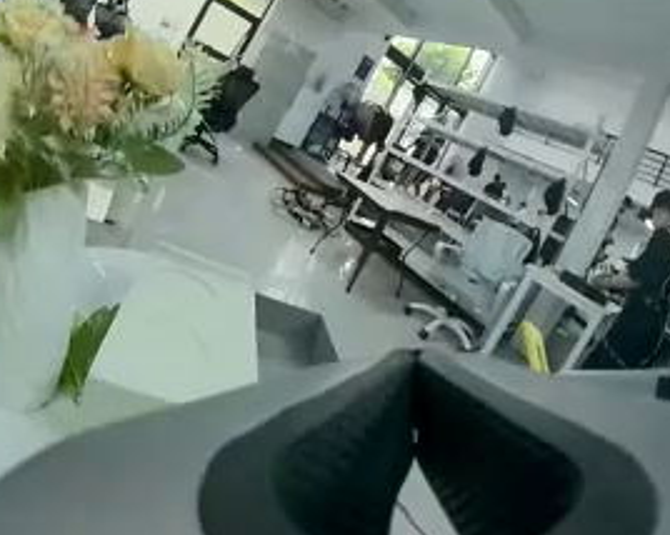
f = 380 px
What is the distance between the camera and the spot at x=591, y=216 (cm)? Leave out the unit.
259

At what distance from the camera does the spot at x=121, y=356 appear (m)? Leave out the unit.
0.31

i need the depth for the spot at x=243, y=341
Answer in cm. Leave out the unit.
42

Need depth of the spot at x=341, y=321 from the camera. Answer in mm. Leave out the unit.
2275

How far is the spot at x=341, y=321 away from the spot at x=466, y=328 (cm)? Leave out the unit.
96

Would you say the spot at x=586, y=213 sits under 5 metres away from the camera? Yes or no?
yes

